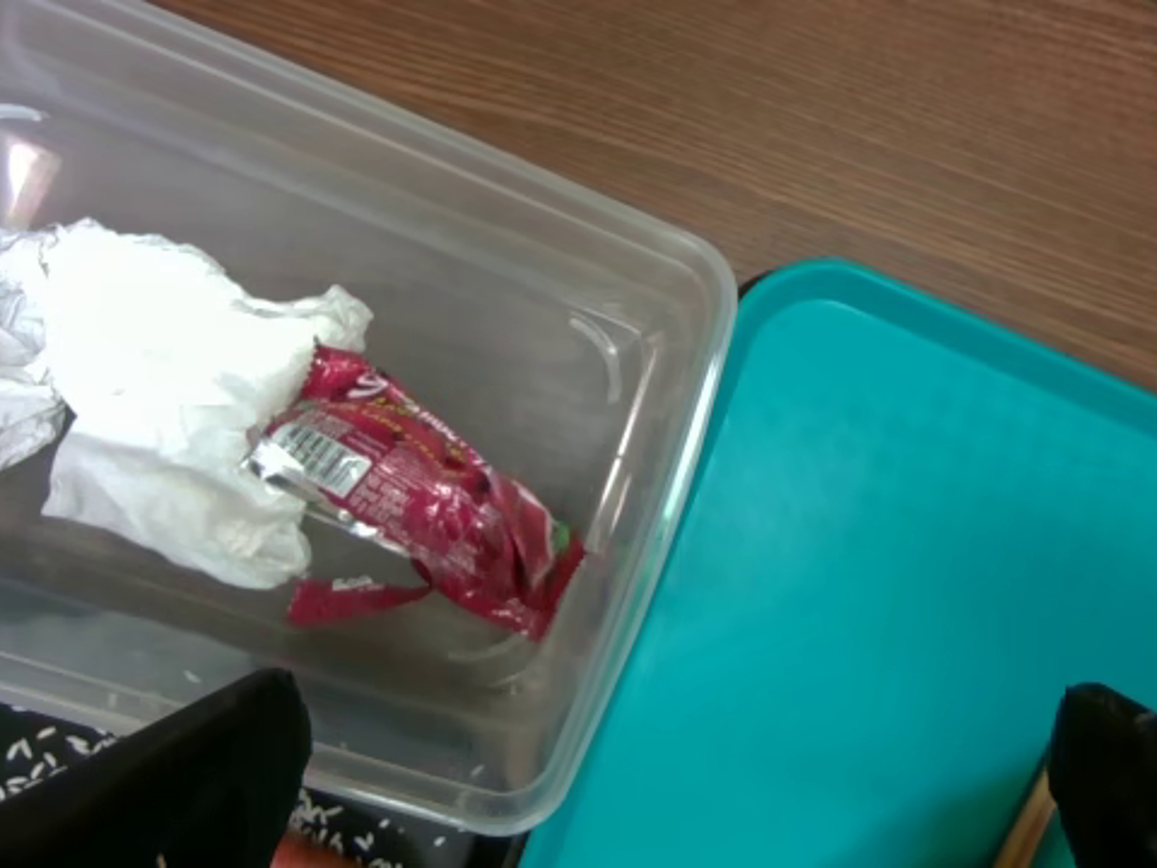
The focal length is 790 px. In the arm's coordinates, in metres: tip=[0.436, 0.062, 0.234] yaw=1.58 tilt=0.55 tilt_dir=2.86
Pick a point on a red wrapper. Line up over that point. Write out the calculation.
Red wrapper: at (367, 447)
Going straight down, the gripper lands at: (579, 554)
Error right in the image ≈ -0.072 m
Error up in the image ≈ 0.039 m
Image right, in the arm's axes = (cos(yaw), sin(yaw)) = (cos(1.58), sin(1.58)) = (-0.009, 1.000)
Image up, in the arm's axes = (-sin(yaw), cos(yaw)) = (-1.000, -0.009)
Move = error right × image right + error up × image up = -0.072 × (-0.009, 1.000) + 0.039 × (-1.000, -0.009) = (-0.038, -0.072) m
Target = tip + move = (0.436, 0.062) + (-0.038, -0.072) = (0.398, -0.010) m
Length of the move = √((-0.038)² + (-0.072)²) = 0.081 m
Lined up to begin with (within 0.02 m)? 0.081 ≥ 0.02, so no
